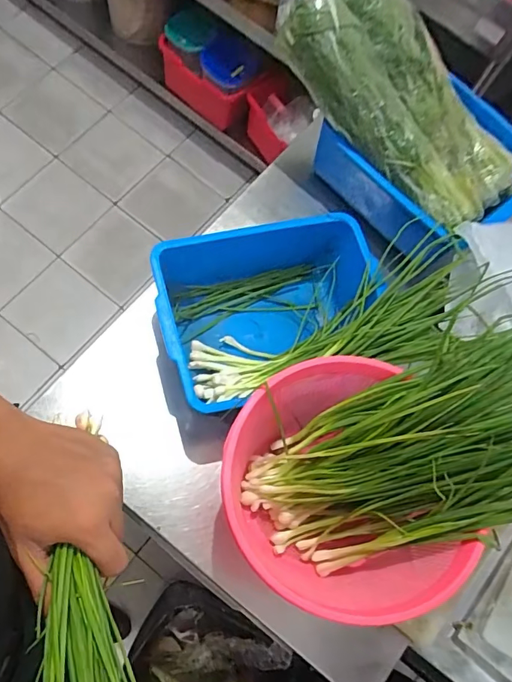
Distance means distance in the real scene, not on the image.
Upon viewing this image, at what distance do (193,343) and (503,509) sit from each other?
0.43 metres

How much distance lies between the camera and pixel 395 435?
527 millimetres

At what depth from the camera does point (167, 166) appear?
1.89 m

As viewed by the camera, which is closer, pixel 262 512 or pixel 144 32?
pixel 262 512

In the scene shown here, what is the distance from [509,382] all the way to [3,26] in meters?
2.63

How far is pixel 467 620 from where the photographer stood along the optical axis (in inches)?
24.21

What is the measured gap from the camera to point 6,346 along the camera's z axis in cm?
153.2

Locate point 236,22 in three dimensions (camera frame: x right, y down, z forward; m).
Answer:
(-0.082, -0.884, 1.563)

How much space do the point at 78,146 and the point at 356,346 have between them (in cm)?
163.5

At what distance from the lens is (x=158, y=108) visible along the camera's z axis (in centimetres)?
196.9

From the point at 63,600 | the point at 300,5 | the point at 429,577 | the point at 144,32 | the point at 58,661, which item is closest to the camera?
the point at 58,661

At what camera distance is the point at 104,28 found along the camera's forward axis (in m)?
1.98

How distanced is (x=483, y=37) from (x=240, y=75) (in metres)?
0.74

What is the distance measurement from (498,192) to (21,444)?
78.7 centimetres

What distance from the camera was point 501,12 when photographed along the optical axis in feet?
3.97

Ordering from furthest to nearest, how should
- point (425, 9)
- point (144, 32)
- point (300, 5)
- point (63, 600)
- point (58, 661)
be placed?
1. point (144, 32)
2. point (425, 9)
3. point (300, 5)
4. point (63, 600)
5. point (58, 661)

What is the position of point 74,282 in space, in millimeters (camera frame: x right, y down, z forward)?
(-666, -190, 1648)

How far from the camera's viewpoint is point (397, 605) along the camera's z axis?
1.462 ft

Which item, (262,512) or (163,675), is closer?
(262,512)

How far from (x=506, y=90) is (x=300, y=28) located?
42.86 inches

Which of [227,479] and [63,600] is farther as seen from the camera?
[227,479]

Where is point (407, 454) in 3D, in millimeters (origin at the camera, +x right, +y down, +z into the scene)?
(163, 134, 518)

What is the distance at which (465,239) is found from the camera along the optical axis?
705 millimetres
